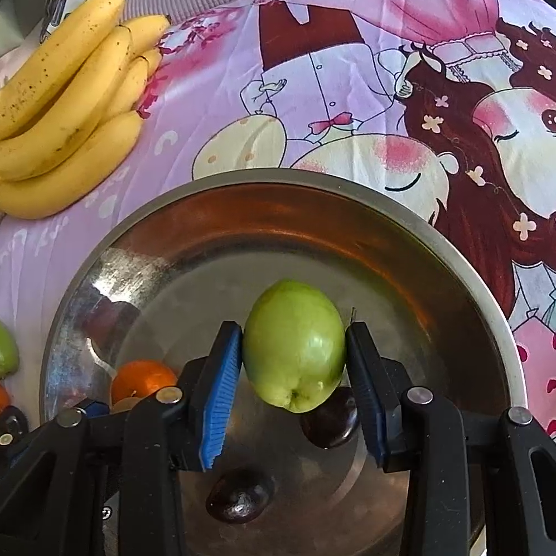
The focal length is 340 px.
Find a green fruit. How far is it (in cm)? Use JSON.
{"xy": [293, 343], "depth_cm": 10.2}
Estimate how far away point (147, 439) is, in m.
0.061
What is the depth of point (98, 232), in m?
0.205
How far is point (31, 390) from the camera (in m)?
0.177
